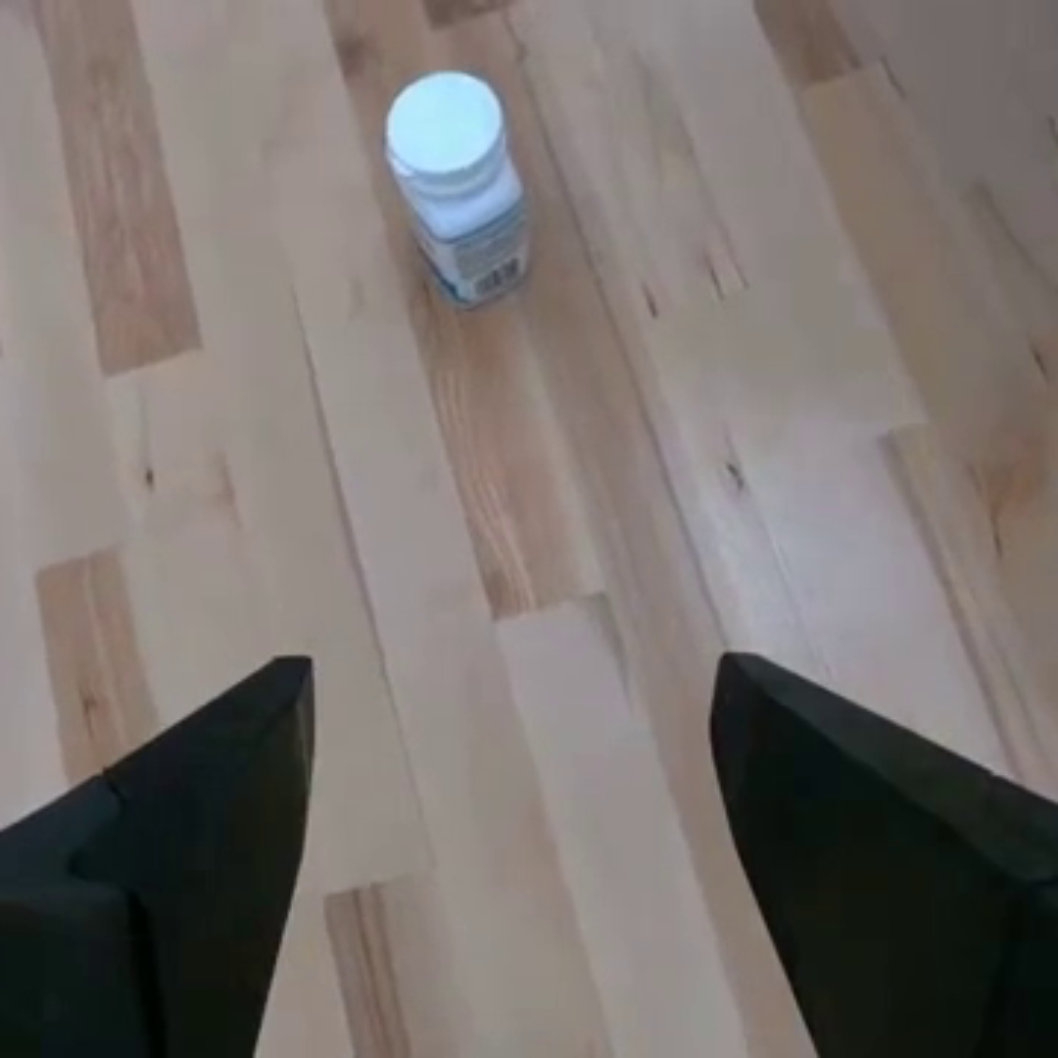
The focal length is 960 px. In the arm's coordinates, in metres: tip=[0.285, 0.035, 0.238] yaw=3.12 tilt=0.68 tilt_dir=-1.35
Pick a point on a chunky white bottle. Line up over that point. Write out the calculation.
Chunky white bottle: at (448, 142)
Going straight down, the gripper lands at: (589, 787)
Error right in the picture ≈ -0.033 m
Error up in the picture ≈ 0.205 m
Picture right, in the arm's axes = (cos(yaw), sin(yaw)) = (cos(3.12), sin(3.12)) = (-1.000, 0.022)
Picture up, in the arm's axes = (-sin(yaw), cos(yaw)) = (-0.022, -1.000)
Move = error right × picture right + error up × picture up = -0.033 × (-1.000, 0.022) + 0.205 × (-0.022, -1.000) = (0.028, -0.206) m
Target = tip + move = (0.285, 0.035) + (0.028, -0.206) = (0.313, -0.171) m
Length of the move = √(0.028² + (-0.206)²) = 0.208 m
Lined up before the move (within 0.02 m)? 0.208 ≥ 0.02, so no
